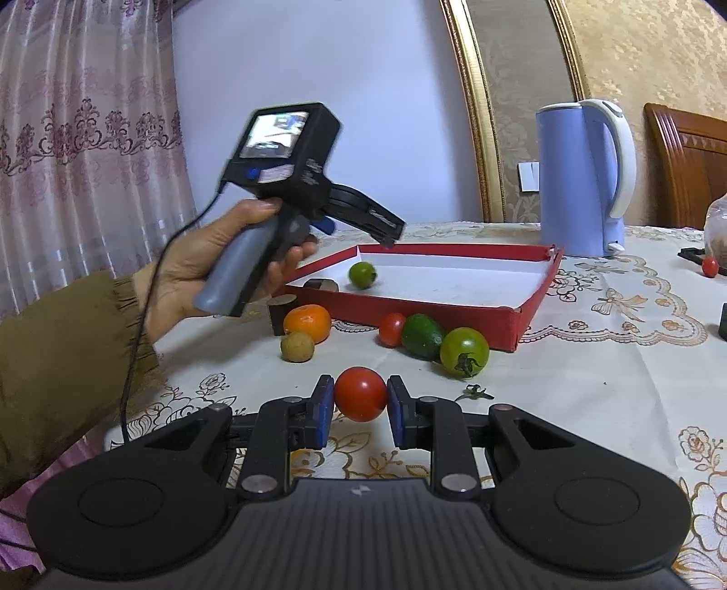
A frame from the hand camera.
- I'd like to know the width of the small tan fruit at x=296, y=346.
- 1.1 inches.
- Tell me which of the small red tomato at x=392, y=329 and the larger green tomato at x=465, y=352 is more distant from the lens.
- The small red tomato.
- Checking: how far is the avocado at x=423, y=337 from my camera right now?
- 9.8 inches.
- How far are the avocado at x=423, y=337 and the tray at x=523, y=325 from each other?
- 3.2 inches.
